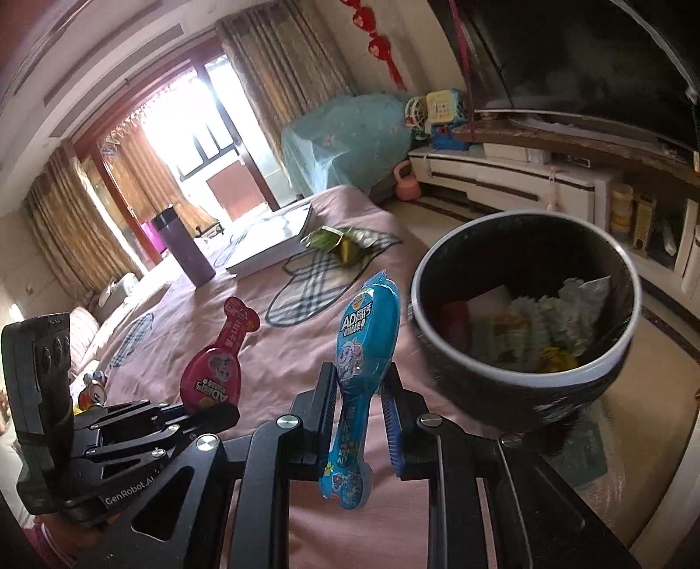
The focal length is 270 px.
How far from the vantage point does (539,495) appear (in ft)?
0.141

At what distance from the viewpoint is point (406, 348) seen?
0.197 meters

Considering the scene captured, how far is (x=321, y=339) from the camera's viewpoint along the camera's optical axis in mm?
259

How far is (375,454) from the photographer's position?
0.150 m

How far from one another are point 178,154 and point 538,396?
168.82 inches

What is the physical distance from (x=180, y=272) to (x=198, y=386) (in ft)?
5.458

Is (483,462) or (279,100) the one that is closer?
(483,462)

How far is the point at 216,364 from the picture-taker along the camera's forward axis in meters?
0.164

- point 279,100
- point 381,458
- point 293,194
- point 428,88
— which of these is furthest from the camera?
point 293,194

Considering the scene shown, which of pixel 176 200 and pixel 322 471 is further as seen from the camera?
pixel 176 200

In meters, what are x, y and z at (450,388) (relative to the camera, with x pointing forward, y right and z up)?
(0.161, 0.062, -0.057)

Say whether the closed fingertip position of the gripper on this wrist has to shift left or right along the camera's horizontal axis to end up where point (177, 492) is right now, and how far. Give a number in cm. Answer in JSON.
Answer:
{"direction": "left", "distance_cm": 4.9}

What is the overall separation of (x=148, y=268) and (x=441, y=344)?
2.930 meters

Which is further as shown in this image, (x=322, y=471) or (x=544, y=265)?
(x=544, y=265)

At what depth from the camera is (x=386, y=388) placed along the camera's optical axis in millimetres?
102

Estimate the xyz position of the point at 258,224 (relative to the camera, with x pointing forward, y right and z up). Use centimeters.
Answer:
(67.1, -26.0, 20.3)

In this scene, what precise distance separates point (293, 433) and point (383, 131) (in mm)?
1754

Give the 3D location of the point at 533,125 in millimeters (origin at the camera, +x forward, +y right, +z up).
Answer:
(722, 706, 694)

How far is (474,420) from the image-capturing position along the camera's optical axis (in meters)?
0.144

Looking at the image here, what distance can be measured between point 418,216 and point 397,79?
3.404 feet

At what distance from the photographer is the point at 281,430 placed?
0.072 meters

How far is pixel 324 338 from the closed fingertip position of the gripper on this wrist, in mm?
132

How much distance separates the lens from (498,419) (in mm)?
136

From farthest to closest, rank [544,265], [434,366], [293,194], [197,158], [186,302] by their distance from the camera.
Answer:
[197,158] → [293,194] → [186,302] → [544,265] → [434,366]

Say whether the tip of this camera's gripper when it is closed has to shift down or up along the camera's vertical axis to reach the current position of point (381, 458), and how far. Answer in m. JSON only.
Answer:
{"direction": "down", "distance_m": 0.062}

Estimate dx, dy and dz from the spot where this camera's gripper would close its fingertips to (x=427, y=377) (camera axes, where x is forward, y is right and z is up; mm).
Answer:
(46, 48, -17)

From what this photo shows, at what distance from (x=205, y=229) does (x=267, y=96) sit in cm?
226.0
